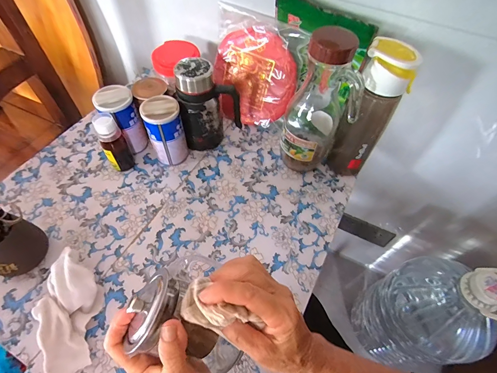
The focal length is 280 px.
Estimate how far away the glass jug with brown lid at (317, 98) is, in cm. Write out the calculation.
Opposite edges: (349, 30), (301, 171)
Actual size ≈ 25.3 cm
Size in the image = √((349 - 301)² + (171 - 30)²) = 149 px
Distance = focal length · actual size / size in the image = 280 · 25.3 / 149 = 47.5 cm
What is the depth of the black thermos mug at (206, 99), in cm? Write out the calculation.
Opposite edges: (193, 57), (215, 148)
Actual size ≈ 17.9 cm
Size in the image = √((215 - 193)² + (148 - 57)²) = 94 px
Distance = focal length · actual size / size in the image = 280 · 17.9 / 94 = 53.3 cm
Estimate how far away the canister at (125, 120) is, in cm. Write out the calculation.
Opposite edges: (98, 89), (146, 147)
Actual size ≈ 14.4 cm
Size in the image = √((146 - 98)² + (147 - 89)²) = 75 px
Distance = focal length · actual size / size in the image = 280 · 14.4 / 75 = 53.8 cm
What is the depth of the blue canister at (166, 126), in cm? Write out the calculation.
Opposite edges: (153, 96), (179, 164)
Actual size ≈ 13.6 cm
Size in the image = √((179 - 153)² + (164 - 96)²) = 73 px
Distance = focal length · actual size / size in the image = 280 · 13.6 / 73 = 52.2 cm
